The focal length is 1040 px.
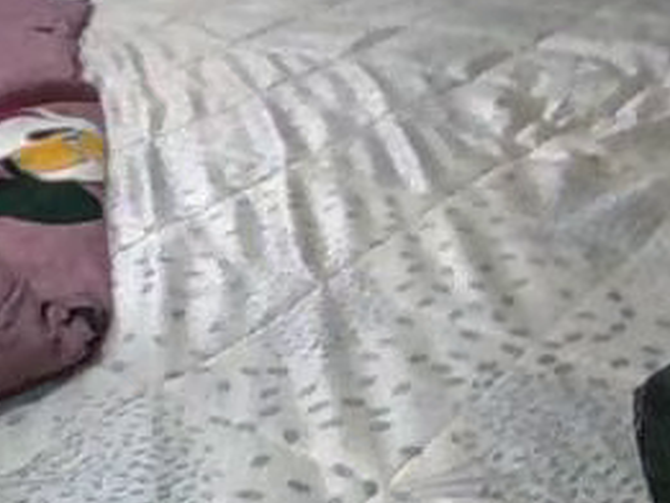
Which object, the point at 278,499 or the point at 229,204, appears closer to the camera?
the point at 278,499

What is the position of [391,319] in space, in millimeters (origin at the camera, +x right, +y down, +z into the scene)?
(22, 27, 424)

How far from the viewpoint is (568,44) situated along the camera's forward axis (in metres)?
0.774

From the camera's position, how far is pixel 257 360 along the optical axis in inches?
15.63

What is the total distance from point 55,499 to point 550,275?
0.237 metres

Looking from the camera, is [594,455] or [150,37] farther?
[150,37]

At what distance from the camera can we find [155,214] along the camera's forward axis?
1.705ft

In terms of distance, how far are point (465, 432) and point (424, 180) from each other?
22.3cm

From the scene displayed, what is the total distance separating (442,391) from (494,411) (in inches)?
0.82

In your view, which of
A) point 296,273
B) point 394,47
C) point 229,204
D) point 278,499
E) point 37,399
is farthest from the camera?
point 394,47

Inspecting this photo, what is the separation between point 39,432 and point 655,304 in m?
0.250

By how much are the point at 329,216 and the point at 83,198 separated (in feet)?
0.392

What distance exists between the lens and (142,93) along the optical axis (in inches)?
27.11

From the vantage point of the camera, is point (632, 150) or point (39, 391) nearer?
point (39, 391)

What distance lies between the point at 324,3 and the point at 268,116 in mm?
281

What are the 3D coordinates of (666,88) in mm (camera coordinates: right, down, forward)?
(202, -100, 683)

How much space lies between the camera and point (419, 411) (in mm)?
366

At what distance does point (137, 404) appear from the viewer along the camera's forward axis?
36.8 centimetres

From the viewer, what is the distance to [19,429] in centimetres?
35.1

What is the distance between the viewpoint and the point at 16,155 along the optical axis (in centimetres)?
52.1

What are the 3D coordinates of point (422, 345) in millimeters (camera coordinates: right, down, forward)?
(33, 36, 407)

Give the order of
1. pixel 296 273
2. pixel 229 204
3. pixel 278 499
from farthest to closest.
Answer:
pixel 229 204, pixel 296 273, pixel 278 499

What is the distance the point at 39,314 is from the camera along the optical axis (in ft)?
1.254
